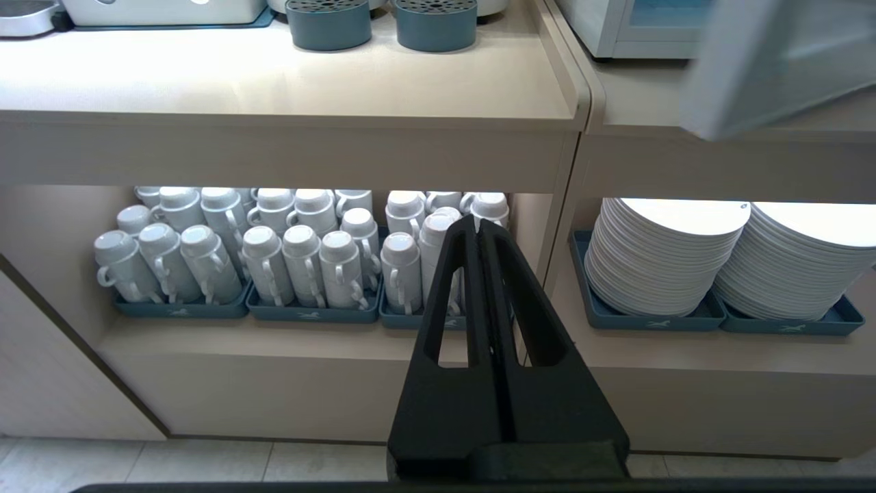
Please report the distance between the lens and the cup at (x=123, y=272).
835 mm
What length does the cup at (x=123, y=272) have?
143 mm
